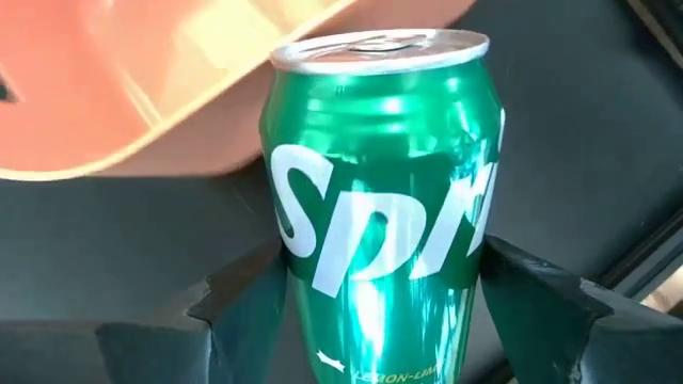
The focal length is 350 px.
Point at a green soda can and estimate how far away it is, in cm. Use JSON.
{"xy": [382, 116], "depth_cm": 6.9}
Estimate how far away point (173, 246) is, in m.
0.221
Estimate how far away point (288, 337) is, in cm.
22.2
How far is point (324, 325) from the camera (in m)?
0.089
